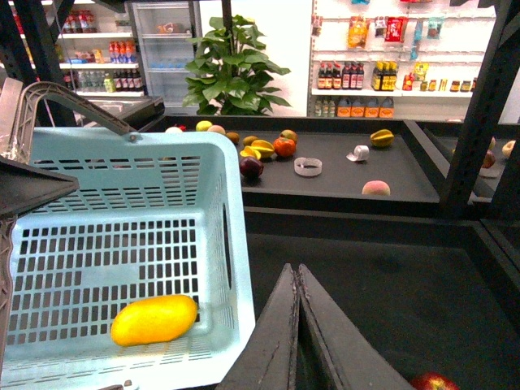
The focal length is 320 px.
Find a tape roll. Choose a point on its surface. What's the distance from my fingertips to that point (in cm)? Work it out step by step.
Where the fingertips would meet: at (285, 271), depth ~ 10.0 cm
Tape roll: at (308, 166), depth ~ 116.3 cm
Ahead = object depth - fingertip depth = 116.3 - 10.0 = 106.3 cm
Right of the fingertips ~ 16.4 cm
Down from the fingertips ~ -14.0 cm
Total distance = sqrt(ahead**2 + right**2 + down**2) = sqrt(106.3**2 + 16.4**2 + (-14.0)**2) = 108.5 cm
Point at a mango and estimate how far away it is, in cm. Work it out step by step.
Location: (154, 320)
Opposite edges: (110, 326), (198, 314)
Span in pixels = sqrt((198 - 110)**2 + (326 - 314)**2) = 89 px
Real span ~ 12.1 cm
Distance = focal length * real span / span in pixels = 320 * 12.1 / 89 = 43.5 cm
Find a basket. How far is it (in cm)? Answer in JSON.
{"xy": [123, 211], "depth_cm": 53.7}
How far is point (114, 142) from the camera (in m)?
0.381
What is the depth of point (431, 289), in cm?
67.7
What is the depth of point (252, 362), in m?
0.062
